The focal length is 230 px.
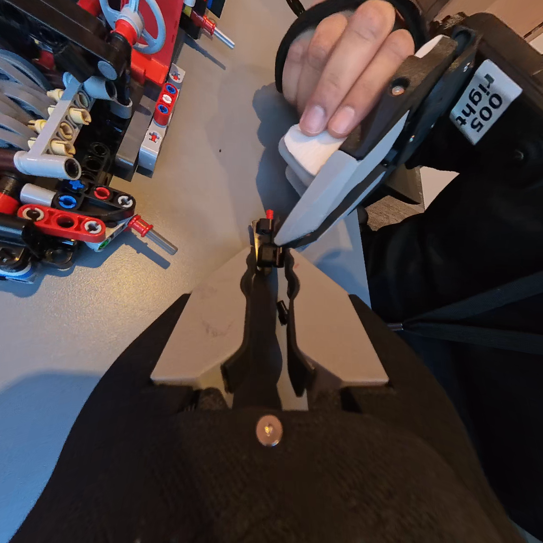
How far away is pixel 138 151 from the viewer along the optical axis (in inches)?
4.66

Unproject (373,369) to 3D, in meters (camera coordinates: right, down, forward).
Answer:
(0.030, 0.028, 0.066)

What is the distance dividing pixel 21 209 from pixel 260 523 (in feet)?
0.358

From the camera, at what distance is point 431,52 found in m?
0.116

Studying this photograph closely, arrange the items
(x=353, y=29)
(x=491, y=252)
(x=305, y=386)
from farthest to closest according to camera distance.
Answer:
(x=491, y=252)
(x=353, y=29)
(x=305, y=386)

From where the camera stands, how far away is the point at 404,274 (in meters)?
0.272

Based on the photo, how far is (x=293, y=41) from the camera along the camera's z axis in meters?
0.157

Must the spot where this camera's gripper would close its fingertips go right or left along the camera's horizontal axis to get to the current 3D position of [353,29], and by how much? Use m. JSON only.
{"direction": "right", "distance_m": 0.044}

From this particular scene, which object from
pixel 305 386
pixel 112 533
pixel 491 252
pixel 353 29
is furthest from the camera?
pixel 491 252

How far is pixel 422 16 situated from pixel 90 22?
0.563 feet

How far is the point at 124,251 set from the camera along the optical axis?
4.51 inches

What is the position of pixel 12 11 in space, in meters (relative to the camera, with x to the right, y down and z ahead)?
(-0.079, -0.079, 0.070)

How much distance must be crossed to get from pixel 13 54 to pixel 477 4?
193.56 inches

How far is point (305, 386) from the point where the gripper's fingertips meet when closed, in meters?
0.094

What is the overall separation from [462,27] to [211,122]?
155mm

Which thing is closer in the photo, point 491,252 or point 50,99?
point 50,99

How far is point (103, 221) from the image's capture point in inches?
3.66

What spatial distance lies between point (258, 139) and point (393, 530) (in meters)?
0.215

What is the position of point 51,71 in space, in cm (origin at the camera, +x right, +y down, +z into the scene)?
(-8.4, -7.6, 8.7)

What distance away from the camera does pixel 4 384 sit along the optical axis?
0.083 m

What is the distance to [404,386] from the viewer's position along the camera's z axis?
0.062 metres

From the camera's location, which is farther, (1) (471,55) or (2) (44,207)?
(1) (471,55)

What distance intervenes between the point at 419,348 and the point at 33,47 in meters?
0.333

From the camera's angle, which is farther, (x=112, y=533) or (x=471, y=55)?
(x=471, y=55)

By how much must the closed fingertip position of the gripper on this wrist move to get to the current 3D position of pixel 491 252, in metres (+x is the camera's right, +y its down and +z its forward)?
(0.209, -0.003, 0.063)

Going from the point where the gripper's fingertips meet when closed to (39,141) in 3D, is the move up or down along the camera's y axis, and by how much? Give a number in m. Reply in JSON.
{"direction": "up", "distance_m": 0.029}

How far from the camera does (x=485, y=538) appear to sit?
3.8cm
